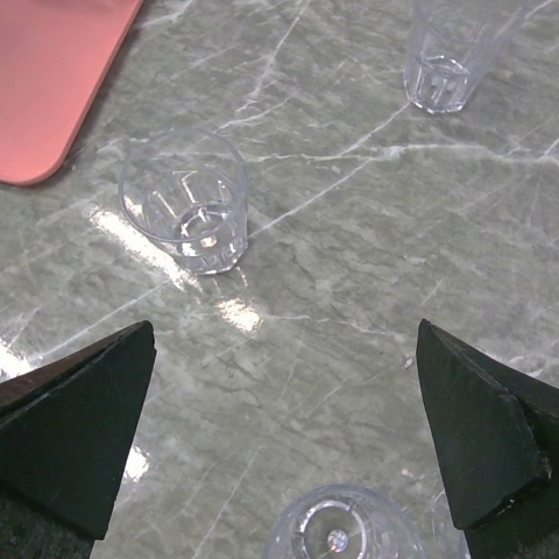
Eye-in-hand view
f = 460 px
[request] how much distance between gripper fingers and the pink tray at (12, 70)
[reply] 447 millimetres
